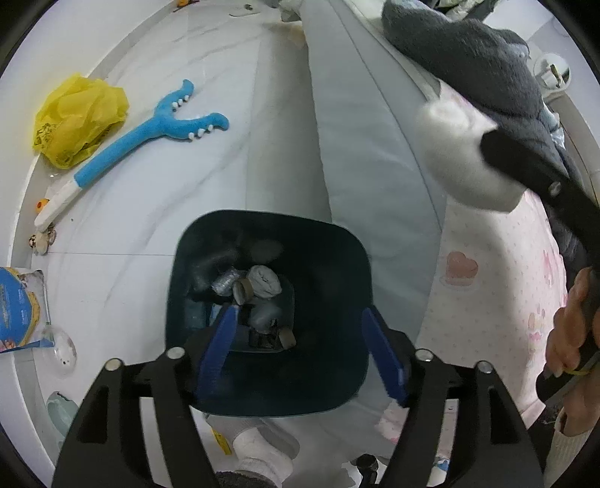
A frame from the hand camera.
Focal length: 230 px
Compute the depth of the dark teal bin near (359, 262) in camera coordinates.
275 mm
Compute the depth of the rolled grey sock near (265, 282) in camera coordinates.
461 mm
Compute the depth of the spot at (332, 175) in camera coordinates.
368 mm
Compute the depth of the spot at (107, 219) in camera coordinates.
432 mm
